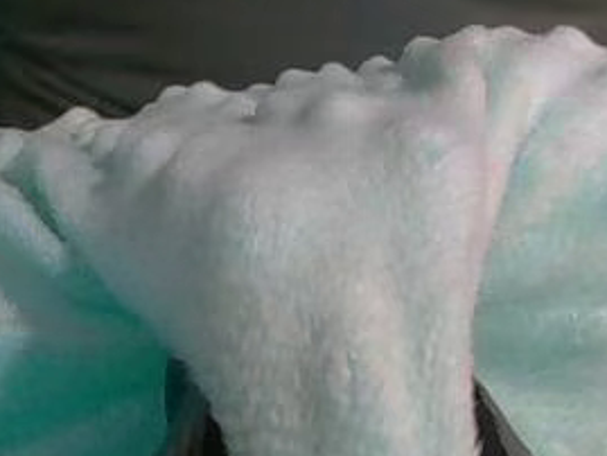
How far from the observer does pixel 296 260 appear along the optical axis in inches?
2.74

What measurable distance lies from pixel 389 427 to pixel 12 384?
0.06 metres

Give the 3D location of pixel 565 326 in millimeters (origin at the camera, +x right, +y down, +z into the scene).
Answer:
(32, 12, 115)

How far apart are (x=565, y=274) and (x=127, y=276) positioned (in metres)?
0.06

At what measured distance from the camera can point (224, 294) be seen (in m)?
0.07

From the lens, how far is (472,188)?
8.1cm

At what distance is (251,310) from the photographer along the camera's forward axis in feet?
0.22

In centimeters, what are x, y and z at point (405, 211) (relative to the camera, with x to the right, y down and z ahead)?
(0.8, -0.1, 7.5)

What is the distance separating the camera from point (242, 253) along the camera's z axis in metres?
0.07

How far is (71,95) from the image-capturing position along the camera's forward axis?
67.3 cm

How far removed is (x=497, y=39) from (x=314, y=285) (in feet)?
0.25

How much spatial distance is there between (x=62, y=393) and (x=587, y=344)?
0.211 feet

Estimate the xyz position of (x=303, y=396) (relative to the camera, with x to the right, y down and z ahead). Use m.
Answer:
(0.000, 0.012, 0.065)

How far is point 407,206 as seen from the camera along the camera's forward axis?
2.96 inches

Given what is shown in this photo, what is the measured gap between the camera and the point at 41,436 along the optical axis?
0.10m

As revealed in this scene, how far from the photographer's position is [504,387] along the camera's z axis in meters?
0.11
